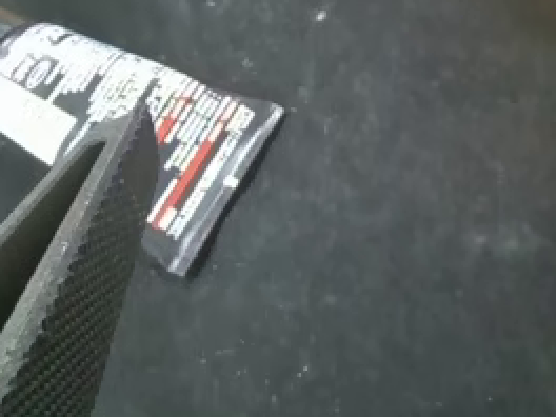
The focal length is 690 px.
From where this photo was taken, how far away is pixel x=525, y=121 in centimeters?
24.8cm
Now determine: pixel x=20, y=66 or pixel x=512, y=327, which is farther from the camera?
pixel x=20, y=66
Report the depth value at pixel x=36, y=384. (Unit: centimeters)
8.5cm
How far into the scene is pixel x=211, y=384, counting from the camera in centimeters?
24.4cm
